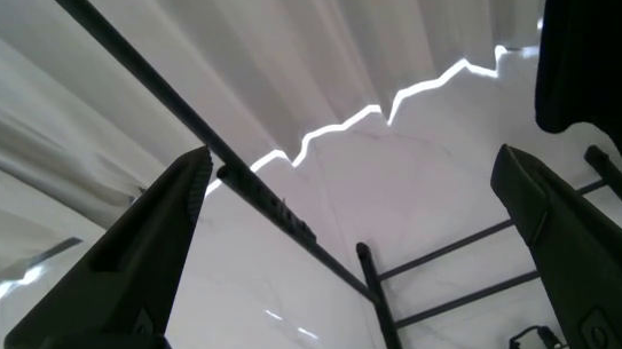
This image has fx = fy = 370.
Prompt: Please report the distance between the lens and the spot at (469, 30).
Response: 127 cm

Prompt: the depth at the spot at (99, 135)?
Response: 127 cm

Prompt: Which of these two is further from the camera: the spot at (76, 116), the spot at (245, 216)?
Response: the spot at (245, 216)

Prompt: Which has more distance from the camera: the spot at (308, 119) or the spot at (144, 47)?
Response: the spot at (308, 119)

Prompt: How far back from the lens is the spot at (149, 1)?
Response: 101 cm

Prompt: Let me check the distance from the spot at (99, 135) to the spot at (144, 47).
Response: 38 cm

